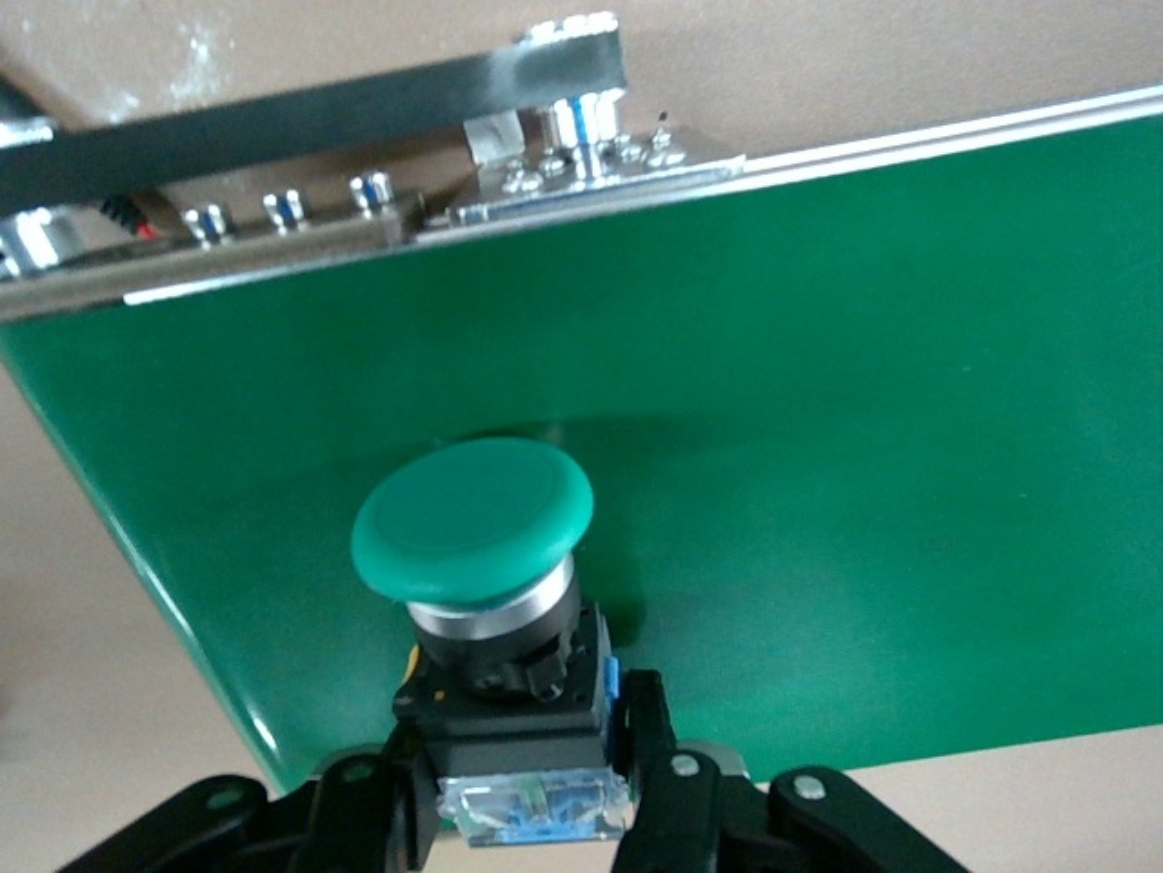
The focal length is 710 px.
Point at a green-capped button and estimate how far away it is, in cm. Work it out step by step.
Location: (469, 522)
Opposite edges: (354, 562), (587, 484)
Apparent size = √((587 - 354)² + (562 - 484)²) = 246 px
Physical size ≈ 3.9 cm
Distance from the camera = focal length × physical size / apparent size = 710 × 3.9 / 246 = 11.3 cm
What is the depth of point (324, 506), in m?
0.137
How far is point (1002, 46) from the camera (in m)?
0.165
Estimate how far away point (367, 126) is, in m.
0.121
